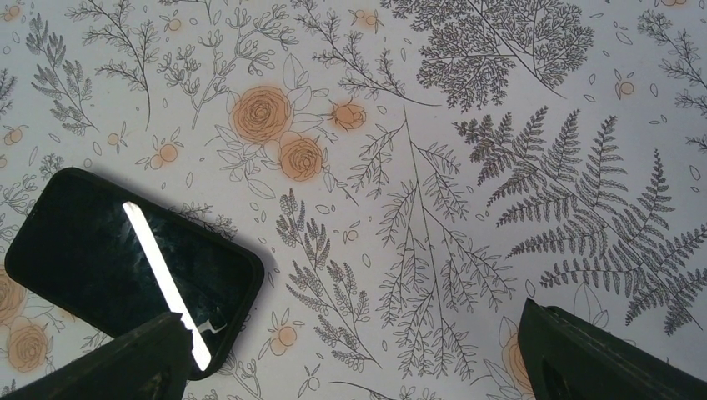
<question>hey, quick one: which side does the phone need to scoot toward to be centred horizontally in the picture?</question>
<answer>right</answer>
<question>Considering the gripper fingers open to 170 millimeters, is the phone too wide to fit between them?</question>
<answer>nope</answer>
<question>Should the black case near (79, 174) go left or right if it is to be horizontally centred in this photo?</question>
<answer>right</answer>
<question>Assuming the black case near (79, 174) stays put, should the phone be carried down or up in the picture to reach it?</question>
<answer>up</answer>
